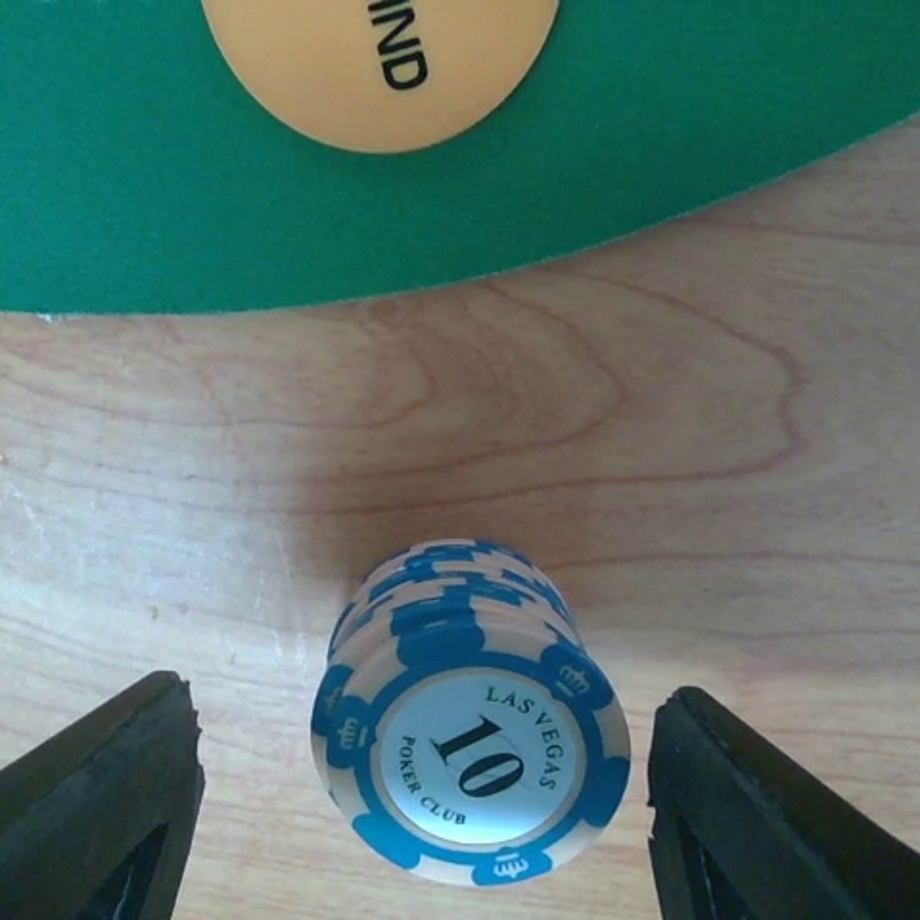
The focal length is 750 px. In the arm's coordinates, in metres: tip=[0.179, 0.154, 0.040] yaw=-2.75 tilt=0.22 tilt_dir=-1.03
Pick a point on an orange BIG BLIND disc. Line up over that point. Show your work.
Orange BIG BLIND disc: at (365, 75)
Where the gripper would land: (431, 724)
Error right in the image ~ -0.010 m
Error up in the image ~ 0.082 m
Image right, in the arm's axes = (cos(yaw), sin(yaw)) = (cos(-2.75), sin(-2.75)) = (-0.924, -0.382)
Image up, in the arm's axes = (-sin(yaw), cos(yaw)) = (0.382, -0.924)
Move = error right * image right + error up * image up = -0.010 * (-0.924, -0.382) + 0.082 * (0.382, -0.924) = (0.041, -0.072) m
Goal = tip + move = (0.179, 0.154) + (0.041, -0.072) = (0.220, 0.082) m
Length of the move = sqrt(0.041**2 + (-0.072)**2) = 0.083 m
Lined up before the move (within 0.02 m)? 0.083 >= 0.02, so no
